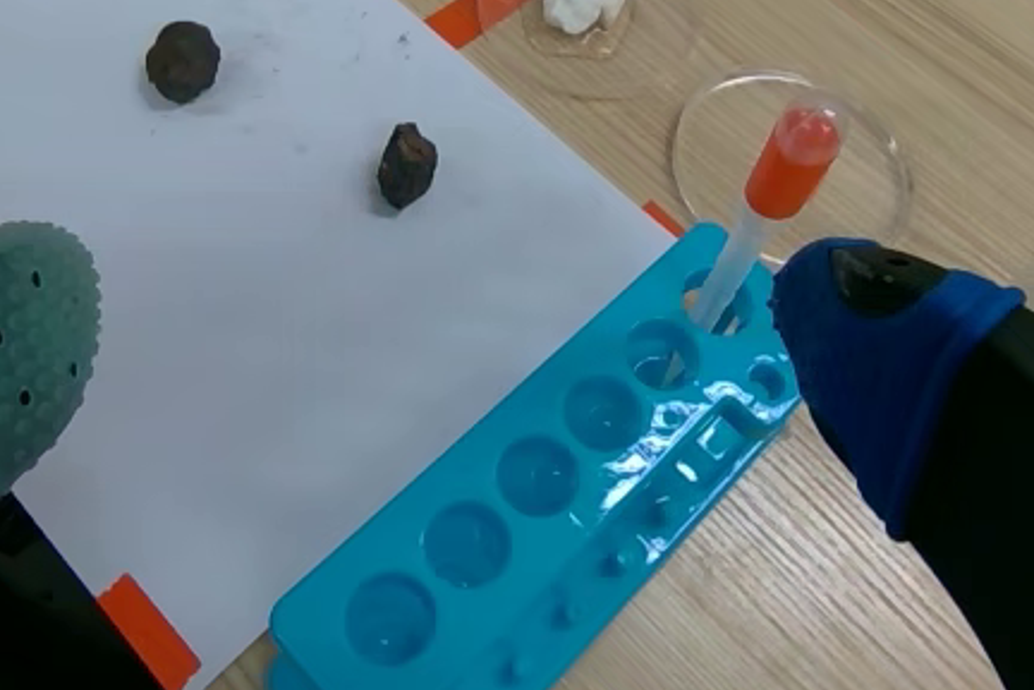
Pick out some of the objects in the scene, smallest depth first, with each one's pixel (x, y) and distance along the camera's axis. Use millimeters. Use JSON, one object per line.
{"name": "plastic tube with red cap", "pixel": [803, 144], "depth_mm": 162}
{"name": "dark brown rock", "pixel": [408, 166], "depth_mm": 312}
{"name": "dark brown rock", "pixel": [183, 61], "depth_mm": 325}
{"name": "clear petri dish", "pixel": [721, 130], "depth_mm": 359}

